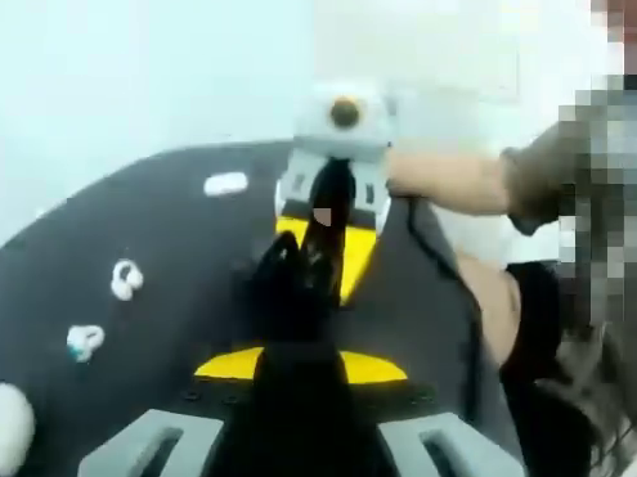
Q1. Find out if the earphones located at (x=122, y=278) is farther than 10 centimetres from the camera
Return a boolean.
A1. True

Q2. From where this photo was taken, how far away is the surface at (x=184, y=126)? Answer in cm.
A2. 68.6 centimetres.

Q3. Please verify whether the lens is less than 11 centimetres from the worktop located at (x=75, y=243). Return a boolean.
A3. False

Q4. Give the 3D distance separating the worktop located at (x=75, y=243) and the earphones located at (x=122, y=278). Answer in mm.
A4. 169 millimetres.

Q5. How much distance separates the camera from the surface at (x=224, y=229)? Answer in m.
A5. 0.257 metres.

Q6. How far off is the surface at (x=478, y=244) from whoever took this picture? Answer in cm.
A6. 76.2 centimetres.

